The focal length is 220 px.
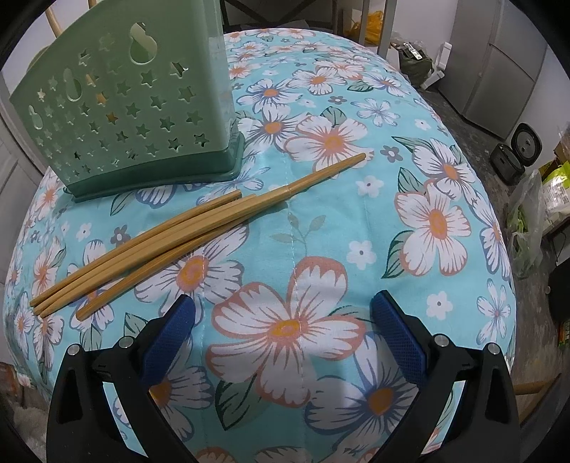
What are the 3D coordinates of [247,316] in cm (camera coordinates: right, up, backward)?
(-1.7, -3.9, -10.0)

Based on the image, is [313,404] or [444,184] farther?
[444,184]

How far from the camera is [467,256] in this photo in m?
0.11

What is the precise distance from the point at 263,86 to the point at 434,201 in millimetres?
200

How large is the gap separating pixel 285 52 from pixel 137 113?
0.959ft

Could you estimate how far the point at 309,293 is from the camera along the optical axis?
0.342 ft

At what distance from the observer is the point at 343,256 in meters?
0.11

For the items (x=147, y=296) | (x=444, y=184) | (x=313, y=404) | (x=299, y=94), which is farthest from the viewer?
(x=299, y=94)

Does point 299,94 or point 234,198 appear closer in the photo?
point 234,198

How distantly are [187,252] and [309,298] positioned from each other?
0.07 m

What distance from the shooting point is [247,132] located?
0.16 m

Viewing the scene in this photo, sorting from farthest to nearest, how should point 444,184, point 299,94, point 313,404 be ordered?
1. point 299,94
2. point 444,184
3. point 313,404

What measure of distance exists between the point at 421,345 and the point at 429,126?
0.21m

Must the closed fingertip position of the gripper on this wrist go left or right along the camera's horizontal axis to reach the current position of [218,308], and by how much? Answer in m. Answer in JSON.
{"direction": "left", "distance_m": 0.033}

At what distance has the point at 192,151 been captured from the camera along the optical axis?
0.409 feet

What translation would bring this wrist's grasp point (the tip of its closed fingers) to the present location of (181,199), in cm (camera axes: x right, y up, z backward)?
(-6.7, 5.9, -0.1)

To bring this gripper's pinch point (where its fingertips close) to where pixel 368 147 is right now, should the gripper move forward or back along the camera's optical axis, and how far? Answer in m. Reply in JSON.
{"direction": "forward", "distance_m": 0.020}

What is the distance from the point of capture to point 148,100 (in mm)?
88

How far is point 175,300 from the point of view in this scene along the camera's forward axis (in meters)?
0.10

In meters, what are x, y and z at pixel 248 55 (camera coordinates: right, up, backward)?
(-0.055, 0.292, -0.263)

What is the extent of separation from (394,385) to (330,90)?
0.817 feet

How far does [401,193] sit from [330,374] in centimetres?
11.7

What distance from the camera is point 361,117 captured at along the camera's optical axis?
167 millimetres

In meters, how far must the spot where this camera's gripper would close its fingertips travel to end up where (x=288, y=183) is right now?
0.07

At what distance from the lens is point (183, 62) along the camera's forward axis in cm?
7.3

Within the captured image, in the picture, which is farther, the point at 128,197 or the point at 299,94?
the point at 299,94

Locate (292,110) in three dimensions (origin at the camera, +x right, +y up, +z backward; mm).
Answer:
(9, 111, -173)
